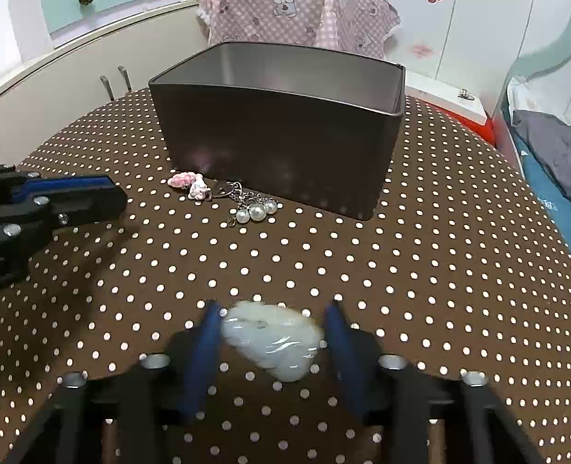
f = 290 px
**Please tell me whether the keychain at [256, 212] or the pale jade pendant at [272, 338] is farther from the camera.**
The keychain.

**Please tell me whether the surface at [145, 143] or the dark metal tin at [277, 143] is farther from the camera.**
The surface at [145, 143].

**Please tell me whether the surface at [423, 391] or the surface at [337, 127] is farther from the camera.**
The surface at [337, 127].

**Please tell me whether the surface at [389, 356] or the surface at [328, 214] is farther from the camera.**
The surface at [328, 214].

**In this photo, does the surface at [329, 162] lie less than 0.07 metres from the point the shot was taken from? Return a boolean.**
False

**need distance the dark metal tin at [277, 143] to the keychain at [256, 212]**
0.039 metres.

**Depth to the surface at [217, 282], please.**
0.136 metres.

